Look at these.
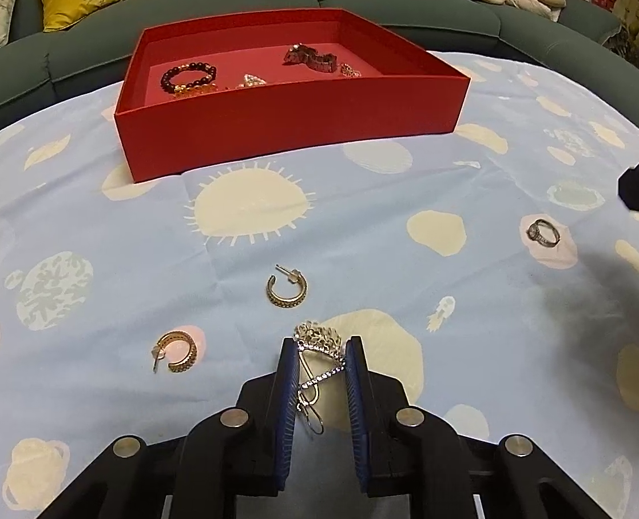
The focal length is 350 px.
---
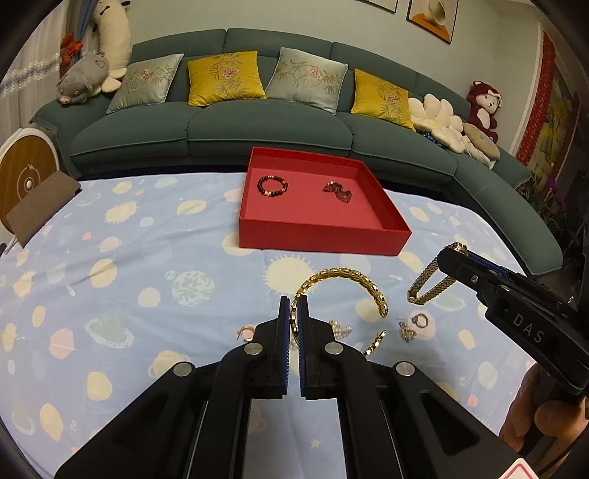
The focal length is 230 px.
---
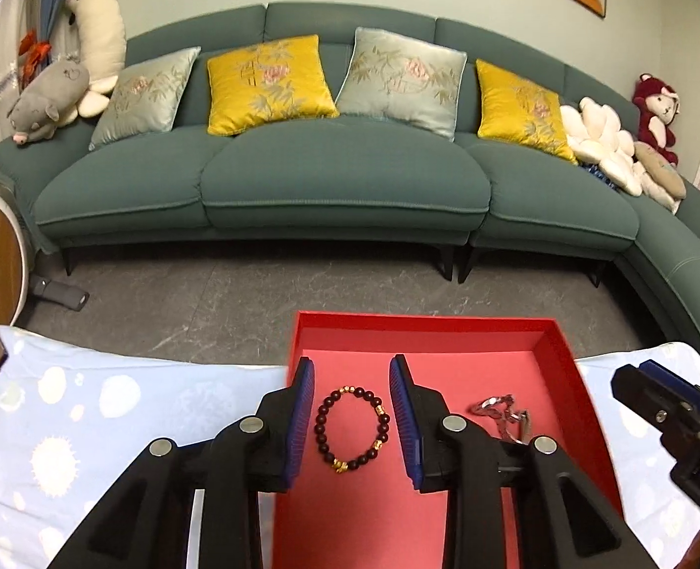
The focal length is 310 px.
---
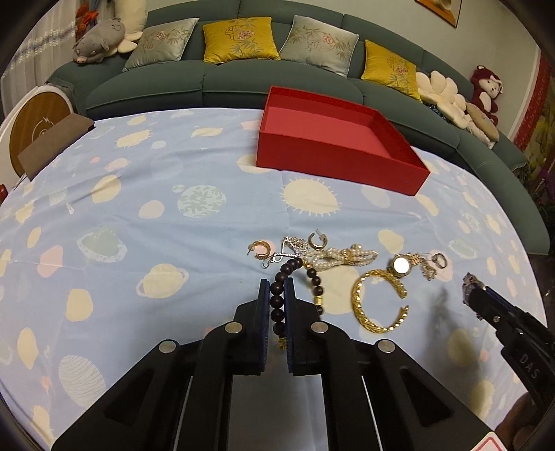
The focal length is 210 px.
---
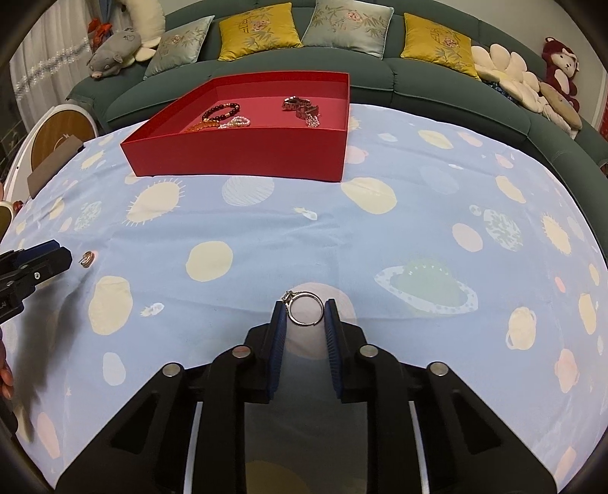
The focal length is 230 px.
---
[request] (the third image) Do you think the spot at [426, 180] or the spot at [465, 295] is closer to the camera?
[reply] The spot at [426, 180] is closer to the camera.
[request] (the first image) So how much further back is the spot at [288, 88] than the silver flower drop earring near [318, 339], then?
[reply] It's 47 millimeters deeper.
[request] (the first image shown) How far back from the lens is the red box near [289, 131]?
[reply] It's about 210 millimeters away.
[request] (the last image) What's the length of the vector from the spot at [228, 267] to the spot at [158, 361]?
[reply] Straight line: 77 millimeters.
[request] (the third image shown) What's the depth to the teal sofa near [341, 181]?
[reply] 648 millimeters, roughly.
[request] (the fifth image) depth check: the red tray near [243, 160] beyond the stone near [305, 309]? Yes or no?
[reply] Yes
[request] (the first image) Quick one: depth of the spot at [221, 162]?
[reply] That's 210 millimeters.
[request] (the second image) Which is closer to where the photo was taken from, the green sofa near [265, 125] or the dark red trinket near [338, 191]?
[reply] The dark red trinket is closer.
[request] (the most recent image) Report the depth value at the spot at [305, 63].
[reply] About 670 millimeters.
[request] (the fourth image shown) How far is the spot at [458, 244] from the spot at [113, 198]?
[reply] Around 460 millimeters.
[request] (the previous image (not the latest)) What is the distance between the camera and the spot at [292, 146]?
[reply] It's 231 millimeters away.
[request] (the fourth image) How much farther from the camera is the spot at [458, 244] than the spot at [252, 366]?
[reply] The spot at [458, 244] is 170 millimeters farther back.
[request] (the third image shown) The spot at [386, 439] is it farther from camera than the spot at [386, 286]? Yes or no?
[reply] No
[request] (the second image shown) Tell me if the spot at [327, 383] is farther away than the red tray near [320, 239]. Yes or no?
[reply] No
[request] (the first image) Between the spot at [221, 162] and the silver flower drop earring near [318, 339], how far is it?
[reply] Looks like 131 millimeters.
